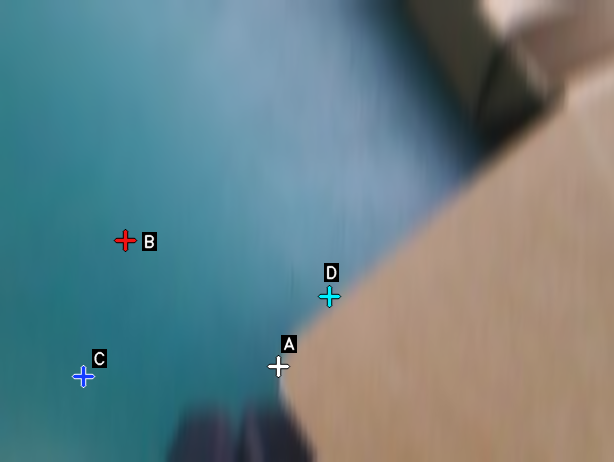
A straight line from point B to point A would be 69 mm long.
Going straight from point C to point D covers 89 mm.
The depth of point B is 339 mm.
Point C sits 334 mm from the camera.
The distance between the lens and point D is 331 mm.
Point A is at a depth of 329 mm.
